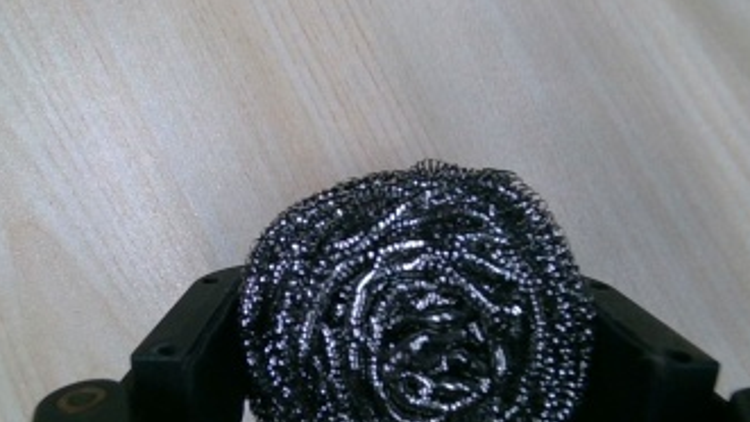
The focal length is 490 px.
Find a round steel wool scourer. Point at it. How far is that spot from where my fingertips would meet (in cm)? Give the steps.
Where the fingertips would meet: pixel (387, 291), depth ≈ 11.2 cm
Round steel wool scourer: pixel (418, 309), depth ≈ 6.1 cm
Ahead = object depth − fingertip depth = 6.1 − 11.2 = -5.1 cm
Right of the fingertips ≈ 0.0 cm
Down from the fingertips ≈ -0.1 cm
Total distance = √(ahead² + right² + down²) = √((-5.1)² + 0.0² + (-0.1)²) = 5.1 cm
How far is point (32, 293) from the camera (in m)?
0.112
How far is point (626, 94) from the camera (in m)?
0.108
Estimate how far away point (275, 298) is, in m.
0.067
